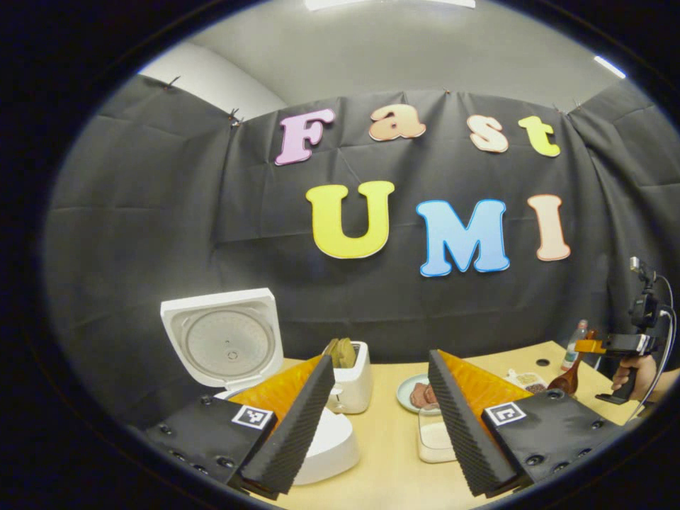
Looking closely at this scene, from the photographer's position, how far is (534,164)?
59.7 centimetres

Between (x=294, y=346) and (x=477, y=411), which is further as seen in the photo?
(x=294, y=346)

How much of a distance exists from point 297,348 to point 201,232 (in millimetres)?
751

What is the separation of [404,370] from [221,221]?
3.673ft

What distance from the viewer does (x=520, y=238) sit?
2.126ft

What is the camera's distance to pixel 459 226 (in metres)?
0.747

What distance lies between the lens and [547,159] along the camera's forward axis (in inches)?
22.08

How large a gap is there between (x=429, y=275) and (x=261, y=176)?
914 millimetres

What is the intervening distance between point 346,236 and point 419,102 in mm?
805

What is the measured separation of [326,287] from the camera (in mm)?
903

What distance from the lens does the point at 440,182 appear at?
76.9 centimetres

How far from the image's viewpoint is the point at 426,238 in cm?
79.1

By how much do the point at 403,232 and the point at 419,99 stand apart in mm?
757

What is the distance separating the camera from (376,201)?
0.843 meters

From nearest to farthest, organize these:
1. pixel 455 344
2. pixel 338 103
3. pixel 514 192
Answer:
pixel 514 192 → pixel 455 344 → pixel 338 103

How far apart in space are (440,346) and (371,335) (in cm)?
29.3

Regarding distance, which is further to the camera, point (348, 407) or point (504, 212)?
point (504, 212)

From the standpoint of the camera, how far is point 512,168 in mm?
644

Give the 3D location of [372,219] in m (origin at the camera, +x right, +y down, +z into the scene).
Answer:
(0.124, -0.156, 0.847)

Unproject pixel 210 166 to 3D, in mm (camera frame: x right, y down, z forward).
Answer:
(-694, -510, 956)

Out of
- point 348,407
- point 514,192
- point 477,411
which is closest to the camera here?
point 477,411

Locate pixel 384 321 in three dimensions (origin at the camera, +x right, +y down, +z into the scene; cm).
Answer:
(17.2, 30.3, 84.6)
